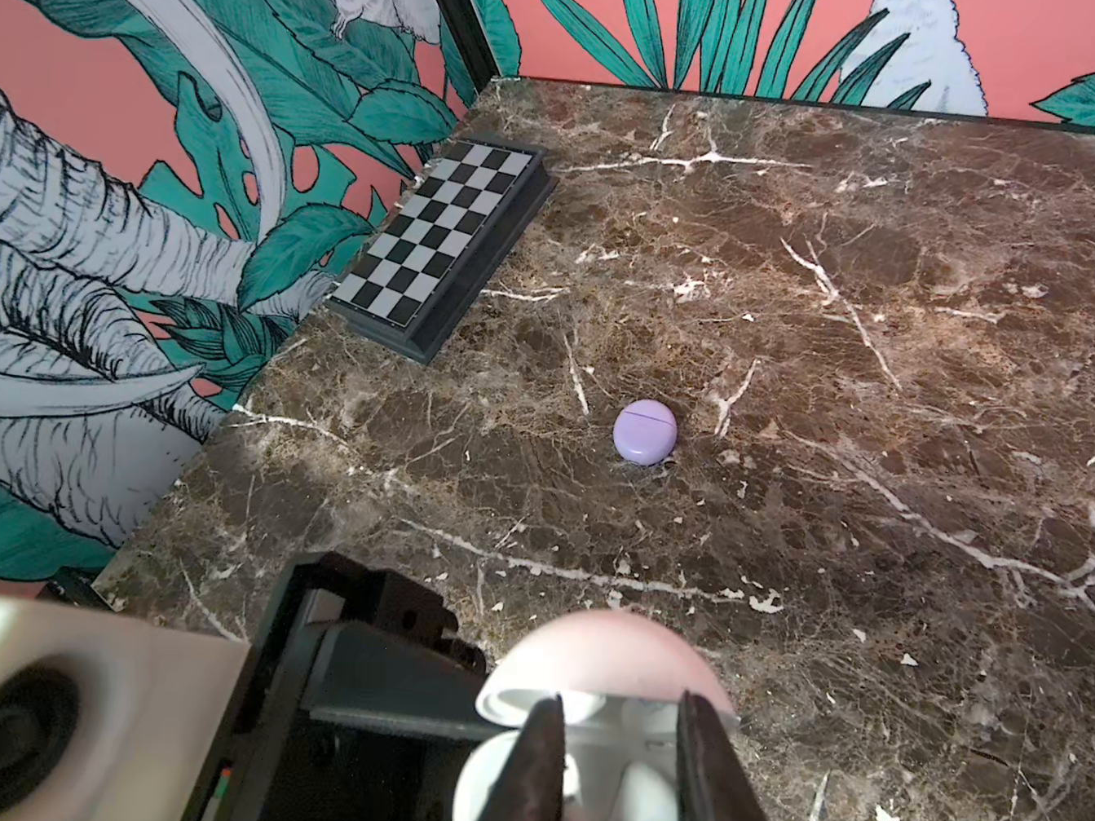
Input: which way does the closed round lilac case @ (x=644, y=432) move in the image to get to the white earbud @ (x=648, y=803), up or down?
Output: down
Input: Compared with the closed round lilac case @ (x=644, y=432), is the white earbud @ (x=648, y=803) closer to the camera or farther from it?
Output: closer
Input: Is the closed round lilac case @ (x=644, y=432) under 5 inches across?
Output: yes
